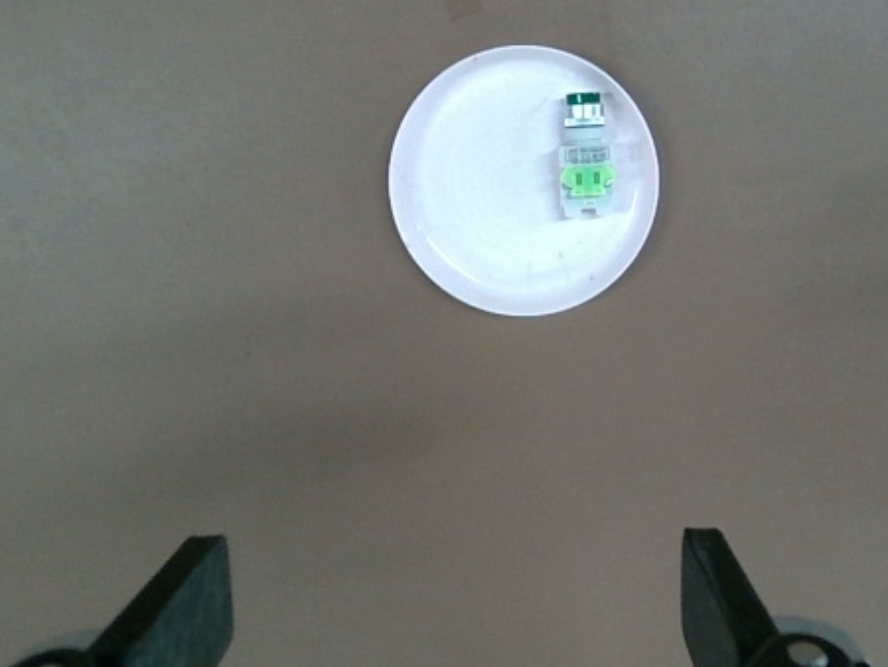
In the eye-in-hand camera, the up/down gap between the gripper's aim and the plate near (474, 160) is 10 cm up.
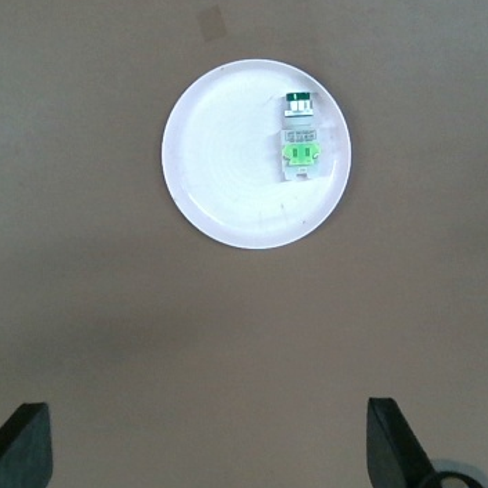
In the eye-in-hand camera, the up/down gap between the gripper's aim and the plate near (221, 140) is 10 cm up.
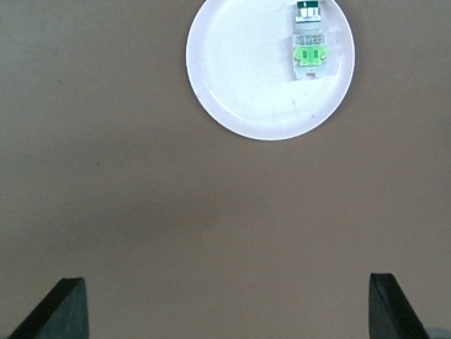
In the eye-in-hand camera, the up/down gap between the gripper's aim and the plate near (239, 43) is 10 cm up.
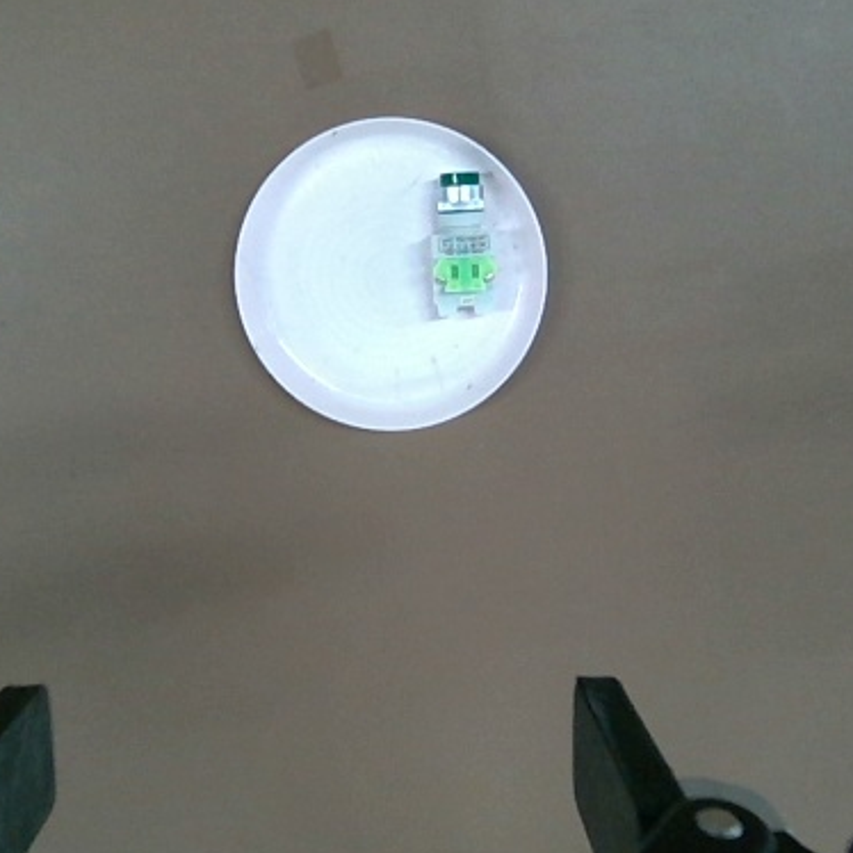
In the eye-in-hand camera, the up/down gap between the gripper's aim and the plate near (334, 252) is 10 cm up.
